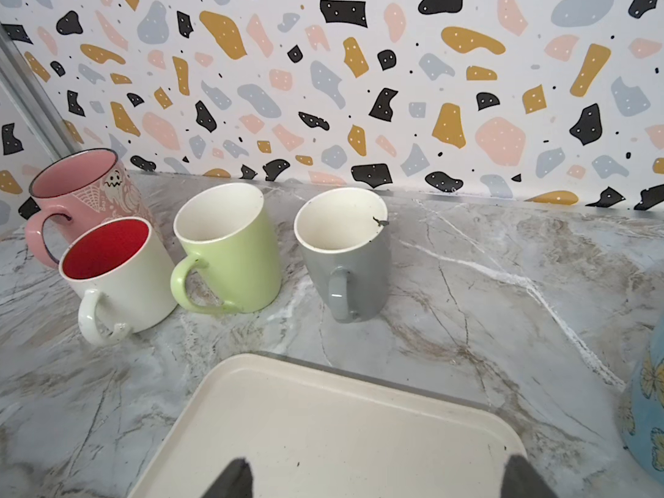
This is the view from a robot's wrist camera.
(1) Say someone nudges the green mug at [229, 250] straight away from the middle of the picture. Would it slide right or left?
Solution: left
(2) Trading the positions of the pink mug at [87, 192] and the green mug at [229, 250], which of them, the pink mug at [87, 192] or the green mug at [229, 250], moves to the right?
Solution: the pink mug
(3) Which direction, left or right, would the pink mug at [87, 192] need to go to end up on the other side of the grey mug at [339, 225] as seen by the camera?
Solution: right
